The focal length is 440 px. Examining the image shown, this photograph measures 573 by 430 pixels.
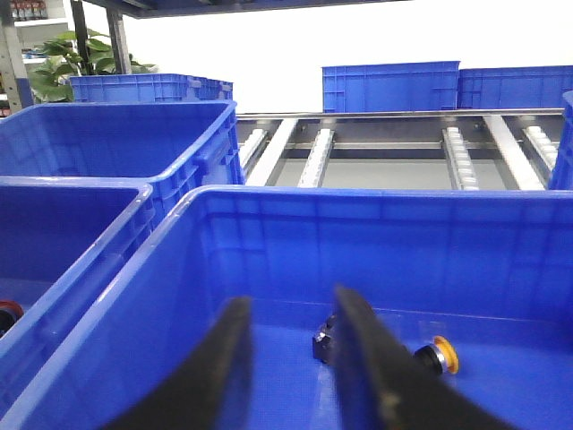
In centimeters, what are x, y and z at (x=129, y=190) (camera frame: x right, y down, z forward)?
(-18.0, -1.7, 51.6)

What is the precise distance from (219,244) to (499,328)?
32.9 cm

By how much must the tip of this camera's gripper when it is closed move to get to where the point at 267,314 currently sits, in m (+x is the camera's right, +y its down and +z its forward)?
(-0.023, 0.103, 0.423)

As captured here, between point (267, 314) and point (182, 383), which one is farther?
point (267, 314)

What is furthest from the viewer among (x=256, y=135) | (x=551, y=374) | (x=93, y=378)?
(x=256, y=135)

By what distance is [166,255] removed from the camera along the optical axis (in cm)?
42.4

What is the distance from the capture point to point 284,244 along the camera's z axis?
51.0 centimetres

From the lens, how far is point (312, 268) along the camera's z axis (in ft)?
1.71

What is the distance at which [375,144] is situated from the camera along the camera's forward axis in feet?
3.62

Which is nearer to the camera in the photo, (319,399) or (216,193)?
(319,399)

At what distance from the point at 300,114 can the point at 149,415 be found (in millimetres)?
1133

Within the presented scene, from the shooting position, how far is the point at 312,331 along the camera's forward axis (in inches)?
20.20

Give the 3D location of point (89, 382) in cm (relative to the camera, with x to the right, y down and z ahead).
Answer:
(-13.9, 12.7, 31.7)

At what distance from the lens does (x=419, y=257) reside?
1.583 feet

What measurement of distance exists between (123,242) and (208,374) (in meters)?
0.40

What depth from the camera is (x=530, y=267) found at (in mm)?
462

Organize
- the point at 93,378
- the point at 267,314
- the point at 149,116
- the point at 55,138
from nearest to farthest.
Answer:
1. the point at 93,378
2. the point at 267,314
3. the point at 149,116
4. the point at 55,138

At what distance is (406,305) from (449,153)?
547 millimetres

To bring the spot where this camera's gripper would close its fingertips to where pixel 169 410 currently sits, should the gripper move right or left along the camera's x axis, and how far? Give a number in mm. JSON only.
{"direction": "left", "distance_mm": 20}

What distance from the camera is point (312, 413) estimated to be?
1.400 feet

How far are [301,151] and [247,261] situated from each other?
24.19 inches

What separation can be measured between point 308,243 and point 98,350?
0.25 m

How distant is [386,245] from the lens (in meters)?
0.48

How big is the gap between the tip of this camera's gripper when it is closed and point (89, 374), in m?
0.26

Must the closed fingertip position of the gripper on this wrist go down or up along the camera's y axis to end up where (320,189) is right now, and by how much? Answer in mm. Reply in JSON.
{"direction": "up", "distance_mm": 48}

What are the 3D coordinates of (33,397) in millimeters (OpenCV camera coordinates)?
(-154, 118, 273)
